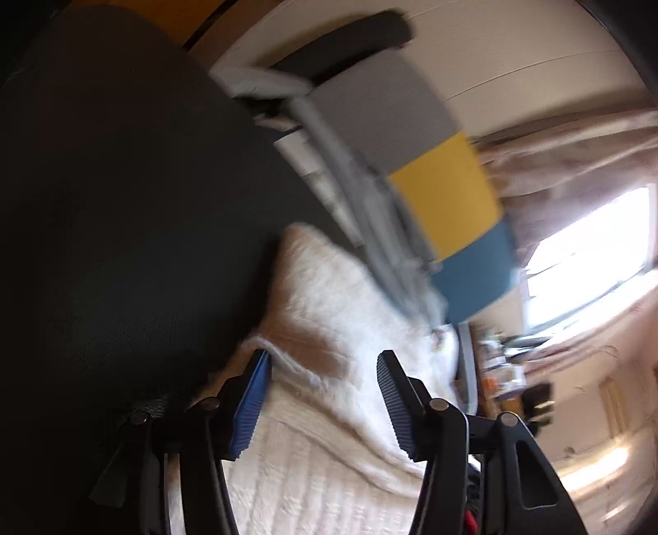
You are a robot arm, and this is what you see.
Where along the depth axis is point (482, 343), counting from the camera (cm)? 129.8 cm
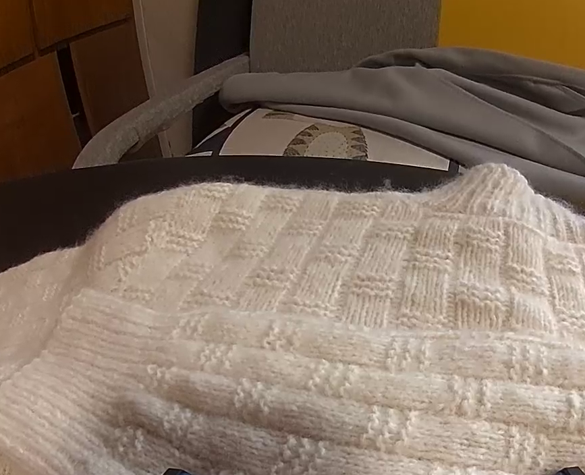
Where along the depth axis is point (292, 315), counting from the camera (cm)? 14.3 cm
